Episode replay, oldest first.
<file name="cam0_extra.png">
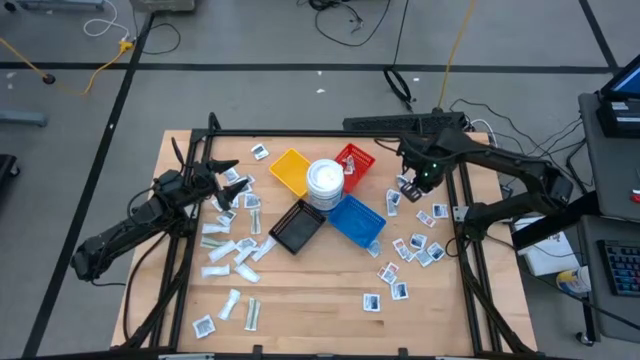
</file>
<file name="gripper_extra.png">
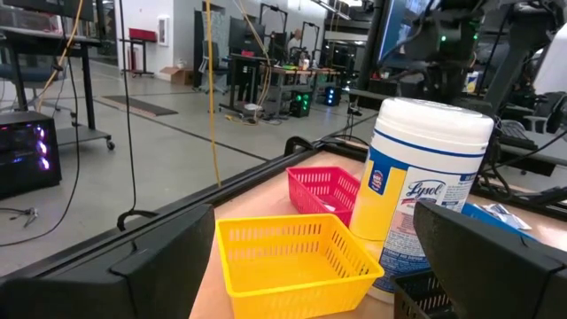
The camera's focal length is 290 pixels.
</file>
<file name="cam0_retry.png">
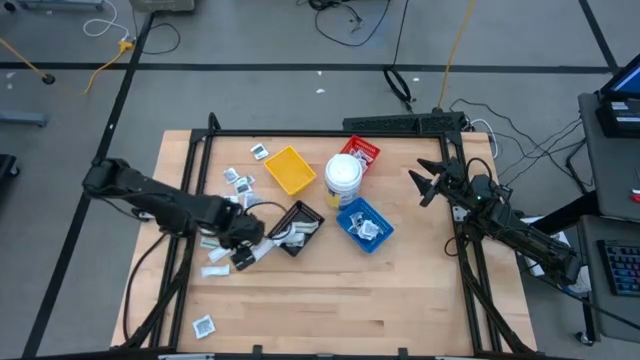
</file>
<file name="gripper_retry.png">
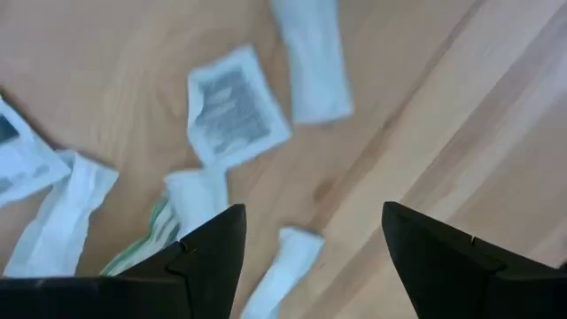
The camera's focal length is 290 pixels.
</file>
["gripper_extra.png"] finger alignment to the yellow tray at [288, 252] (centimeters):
left 0.8, down 16.8
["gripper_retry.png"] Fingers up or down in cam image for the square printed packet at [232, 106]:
up
